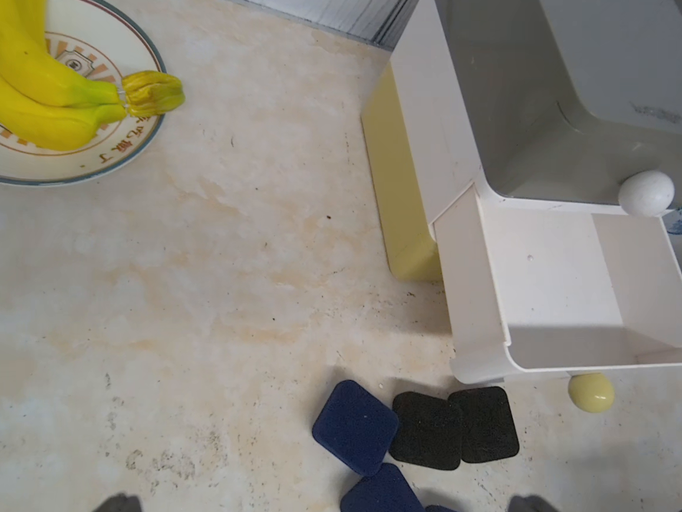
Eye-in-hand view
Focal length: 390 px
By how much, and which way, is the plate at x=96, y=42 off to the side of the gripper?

Roughly 0.195m to the left.

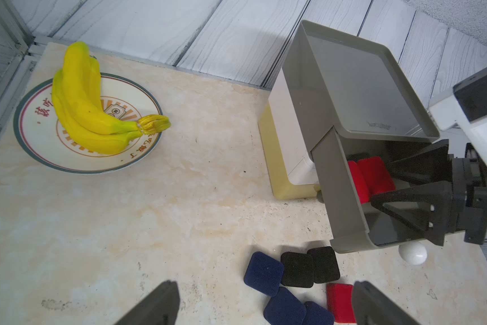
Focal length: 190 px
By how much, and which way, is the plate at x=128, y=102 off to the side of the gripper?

Roughly 0.250m to the left.

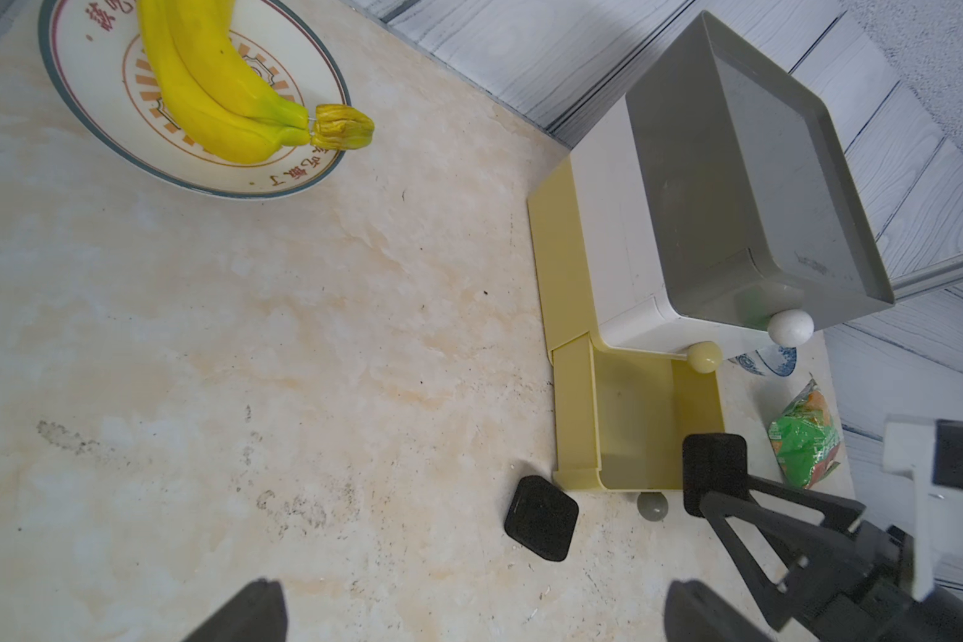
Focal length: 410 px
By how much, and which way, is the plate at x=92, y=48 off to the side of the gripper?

Roughly 0.255m to the left.

